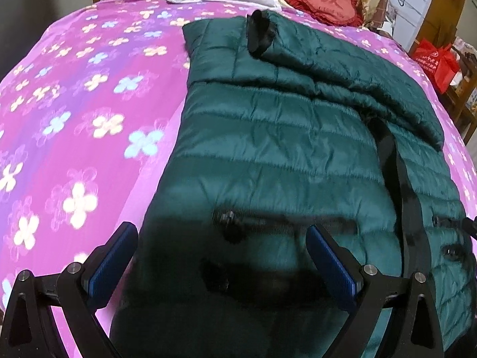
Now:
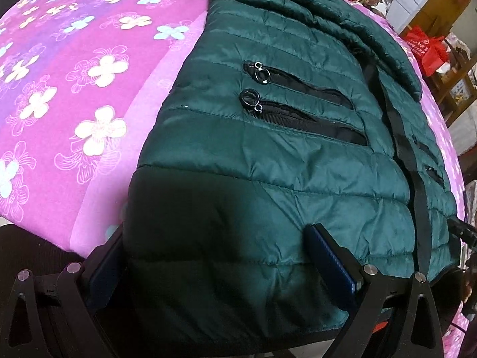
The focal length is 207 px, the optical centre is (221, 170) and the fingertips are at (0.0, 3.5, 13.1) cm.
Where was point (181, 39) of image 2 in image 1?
[153, 154]
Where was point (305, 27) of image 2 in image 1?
[305, 105]
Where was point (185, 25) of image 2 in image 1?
[160, 128]
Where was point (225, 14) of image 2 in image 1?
[200, 115]
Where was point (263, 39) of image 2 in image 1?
[246, 151]
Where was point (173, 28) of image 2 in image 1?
[146, 134]
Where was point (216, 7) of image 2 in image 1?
[192, 101]
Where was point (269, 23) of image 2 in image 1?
[257, 115]
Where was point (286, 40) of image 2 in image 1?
[277, 141]
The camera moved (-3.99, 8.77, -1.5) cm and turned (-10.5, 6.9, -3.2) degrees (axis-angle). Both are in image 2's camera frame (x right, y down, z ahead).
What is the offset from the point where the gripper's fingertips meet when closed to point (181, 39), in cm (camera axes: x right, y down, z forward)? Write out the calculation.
Same point in image 1: (153, 154)
Lens distortion: too large to triangulate
Estimated depth ≈ 18.5 cm
Right of the camera ≈ -4.3 cm
Down from the camera ≈ -13.9 cm
Offset = (right, down, depth) − fingertips = (-4.3, -13.9, 18.5) − (0.0, 3.5, 13.1) = (-4.3, -17.4, 5.4) cm
Between the fingers? no
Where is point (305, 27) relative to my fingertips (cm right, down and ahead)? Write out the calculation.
Same point in image 1: (305, 105)
Lens distortion: too large to triangulate
Estimated depth ≈ 20.8 cm
Right of the camera ≈ 11.0 cm
Down from the camera ≈ -18.7 cm
Offset = (right, down, depth) − fingertips = (11.0, -18.7, 20.8) − (0.0, 3.5, 13.1) = (11.0, -22.2, 7.7) cm
Between the fingers? no
